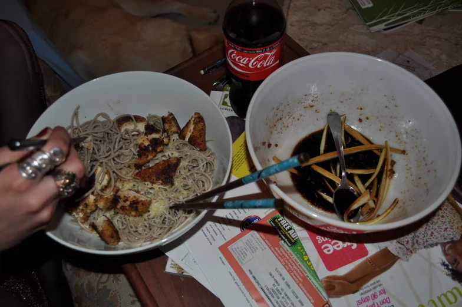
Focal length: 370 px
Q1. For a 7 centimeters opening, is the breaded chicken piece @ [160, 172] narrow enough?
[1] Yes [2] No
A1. [1] Yes

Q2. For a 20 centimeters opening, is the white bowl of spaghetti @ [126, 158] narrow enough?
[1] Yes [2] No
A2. [2] No

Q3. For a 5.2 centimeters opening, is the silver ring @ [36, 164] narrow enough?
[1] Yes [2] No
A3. [1] Yes

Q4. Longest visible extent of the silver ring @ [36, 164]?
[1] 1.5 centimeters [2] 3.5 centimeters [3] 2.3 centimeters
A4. [2] 3.5 centimeters

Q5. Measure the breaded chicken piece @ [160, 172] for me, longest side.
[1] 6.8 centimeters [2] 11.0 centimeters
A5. [1] 6.8 centimeters

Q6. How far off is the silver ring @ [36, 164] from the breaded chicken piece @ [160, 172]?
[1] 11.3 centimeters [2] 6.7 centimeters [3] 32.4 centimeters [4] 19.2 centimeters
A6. [4] 19.2 centimeters

